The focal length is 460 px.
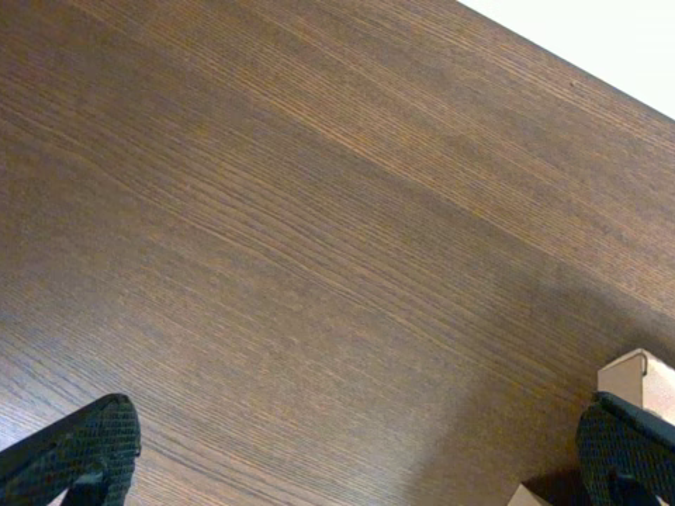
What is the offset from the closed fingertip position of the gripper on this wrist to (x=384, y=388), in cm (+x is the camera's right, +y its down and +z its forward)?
(3.1, 7.1, 25.5)

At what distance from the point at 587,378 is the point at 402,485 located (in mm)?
169

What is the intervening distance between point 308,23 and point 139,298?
0.820 feet

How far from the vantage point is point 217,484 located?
346 mm

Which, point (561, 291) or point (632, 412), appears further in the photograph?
point (561, 291)

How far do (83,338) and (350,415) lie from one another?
207 millimetres

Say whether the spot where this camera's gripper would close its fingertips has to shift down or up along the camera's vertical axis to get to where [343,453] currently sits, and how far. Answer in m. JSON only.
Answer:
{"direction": "down", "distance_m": 0.119}

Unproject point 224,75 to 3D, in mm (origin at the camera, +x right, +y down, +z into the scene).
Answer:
(-87, -138, 360)

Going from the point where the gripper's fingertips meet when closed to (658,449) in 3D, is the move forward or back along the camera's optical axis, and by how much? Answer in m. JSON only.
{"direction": "back", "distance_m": 0.027}

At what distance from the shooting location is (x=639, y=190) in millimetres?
360

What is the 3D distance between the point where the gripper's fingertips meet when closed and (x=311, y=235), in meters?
0.265

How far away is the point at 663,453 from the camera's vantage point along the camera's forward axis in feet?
0.219

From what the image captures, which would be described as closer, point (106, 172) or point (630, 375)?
point (630, 375)

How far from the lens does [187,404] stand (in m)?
0.348

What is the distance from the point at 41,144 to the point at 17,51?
7.3 cm

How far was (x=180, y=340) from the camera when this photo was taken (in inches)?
13.78

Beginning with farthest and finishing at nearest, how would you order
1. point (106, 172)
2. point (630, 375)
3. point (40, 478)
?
point (106, 172), point (630, 375), point (40, 478)

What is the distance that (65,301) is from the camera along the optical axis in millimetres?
350

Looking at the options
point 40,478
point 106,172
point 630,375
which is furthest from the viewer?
point 106,172

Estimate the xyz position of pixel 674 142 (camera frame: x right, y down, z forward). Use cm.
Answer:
(28.3, -9.3, 36.2)

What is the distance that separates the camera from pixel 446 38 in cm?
36.4

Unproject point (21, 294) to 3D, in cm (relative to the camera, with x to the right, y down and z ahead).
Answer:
(-23.2, 3.1, 35.0)

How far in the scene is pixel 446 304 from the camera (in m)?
0.354

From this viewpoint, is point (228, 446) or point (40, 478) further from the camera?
point (228, 446)

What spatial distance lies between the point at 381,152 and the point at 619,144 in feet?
0.652

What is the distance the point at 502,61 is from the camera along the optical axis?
363 millimetres

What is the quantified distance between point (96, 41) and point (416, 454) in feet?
1.319
